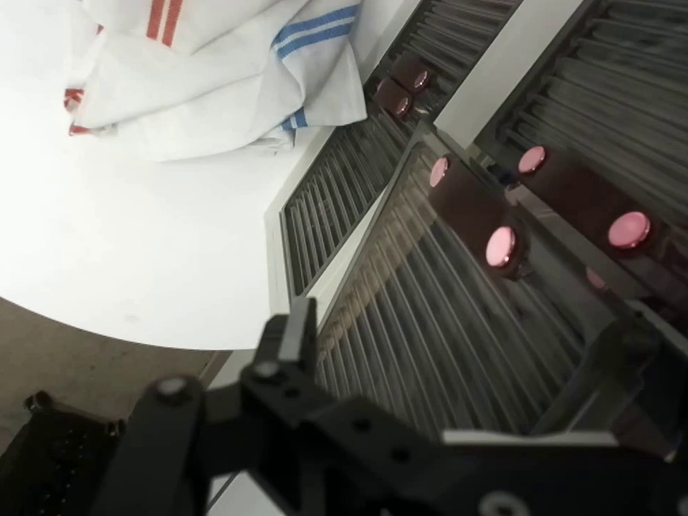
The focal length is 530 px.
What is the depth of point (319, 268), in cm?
43.4
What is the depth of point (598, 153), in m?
0.229
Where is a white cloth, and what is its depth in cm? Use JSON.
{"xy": [265, 83], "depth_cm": 48.1}
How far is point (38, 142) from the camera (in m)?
0.564
